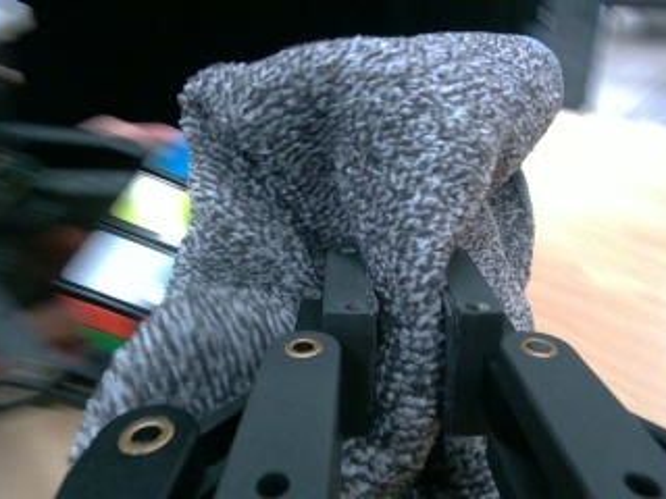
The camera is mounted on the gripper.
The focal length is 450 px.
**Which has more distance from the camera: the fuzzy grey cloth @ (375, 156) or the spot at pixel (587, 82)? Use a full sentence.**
Checking the spot at pixel (587, 82) against the fuzzy grey cloth @ (375, 156), the farther from the camera turns out to be the spot at pixel (587, 82).

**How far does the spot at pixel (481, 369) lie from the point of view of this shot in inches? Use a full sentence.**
From where the picture was taken, the spot at pixel (481, 369) is about 3.0 inches away.

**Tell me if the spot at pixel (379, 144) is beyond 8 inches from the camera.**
no

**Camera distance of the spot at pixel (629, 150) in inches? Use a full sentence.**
The camera sees the spot at pixel (629, 150) at a depth of 15.8 inches.

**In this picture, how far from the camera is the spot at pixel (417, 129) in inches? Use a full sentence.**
In this image, the depth of the spot at pixel (417, 129) is roughly 3.3 inches.

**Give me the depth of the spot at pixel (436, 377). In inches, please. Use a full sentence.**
From where the picture was taken, the spot at pixel (436, 377) is about 3.2 inches away.

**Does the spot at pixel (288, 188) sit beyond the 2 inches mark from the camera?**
yes

